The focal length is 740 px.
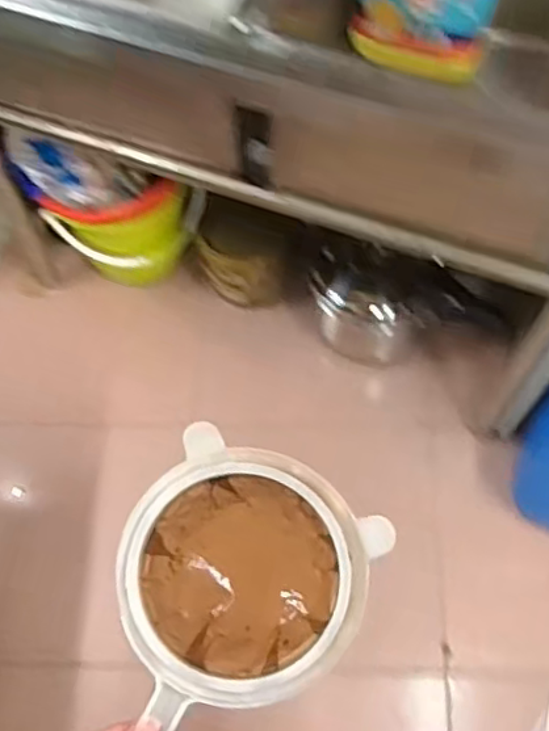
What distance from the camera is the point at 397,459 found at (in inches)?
61.69

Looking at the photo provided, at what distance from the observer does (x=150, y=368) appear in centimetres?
170.8

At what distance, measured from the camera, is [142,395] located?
1715 millimetres

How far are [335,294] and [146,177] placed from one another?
1.411ft

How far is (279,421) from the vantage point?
1670mm

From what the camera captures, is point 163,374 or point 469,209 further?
point 163,374

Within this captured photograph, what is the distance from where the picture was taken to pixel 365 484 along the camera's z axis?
1537 mm

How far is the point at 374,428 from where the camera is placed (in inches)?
63.99

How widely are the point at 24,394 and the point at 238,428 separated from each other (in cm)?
50.6

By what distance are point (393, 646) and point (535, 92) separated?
97.3 centimetres

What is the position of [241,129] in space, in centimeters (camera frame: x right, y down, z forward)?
(-4.9, -33.8, 112.7)

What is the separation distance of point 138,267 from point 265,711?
924mm

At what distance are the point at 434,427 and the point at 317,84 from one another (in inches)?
30.60

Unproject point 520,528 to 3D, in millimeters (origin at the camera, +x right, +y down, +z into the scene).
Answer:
(479, 318, 1419)

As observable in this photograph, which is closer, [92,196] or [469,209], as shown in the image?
[469,209]

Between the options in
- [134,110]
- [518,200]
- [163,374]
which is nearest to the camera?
[518,200]

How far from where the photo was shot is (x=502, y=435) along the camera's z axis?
5.011ft

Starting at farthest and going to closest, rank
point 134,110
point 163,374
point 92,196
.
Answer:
point 163,374, point 92,196, point 134,110

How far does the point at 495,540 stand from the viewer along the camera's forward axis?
140.4 centimetres

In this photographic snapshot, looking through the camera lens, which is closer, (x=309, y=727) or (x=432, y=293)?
(x=309, y=727)

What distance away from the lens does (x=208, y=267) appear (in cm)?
159.1

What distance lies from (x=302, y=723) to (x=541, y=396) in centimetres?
73.1

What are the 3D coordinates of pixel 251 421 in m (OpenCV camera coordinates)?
(-0.052, 0.131, 1.680)
